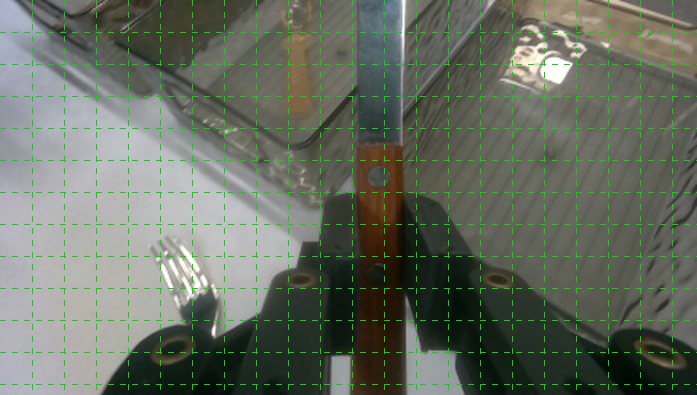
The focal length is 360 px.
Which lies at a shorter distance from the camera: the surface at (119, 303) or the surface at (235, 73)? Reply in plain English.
Going with the surface at (119, 303).
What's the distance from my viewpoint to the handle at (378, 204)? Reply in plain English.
It's 0.087 m away.
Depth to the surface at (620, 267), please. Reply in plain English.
Roughly 0.213 m from the viewpoint.
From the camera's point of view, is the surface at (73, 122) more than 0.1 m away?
yes
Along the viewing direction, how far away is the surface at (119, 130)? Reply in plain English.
Approximately 0.285 m.
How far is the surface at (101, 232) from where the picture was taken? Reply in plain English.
It's roughly 0.246 m from the lens.
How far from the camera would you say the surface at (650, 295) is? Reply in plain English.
Around 0.188 m.
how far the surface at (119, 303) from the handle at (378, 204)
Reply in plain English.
I'd say 0.214 m.
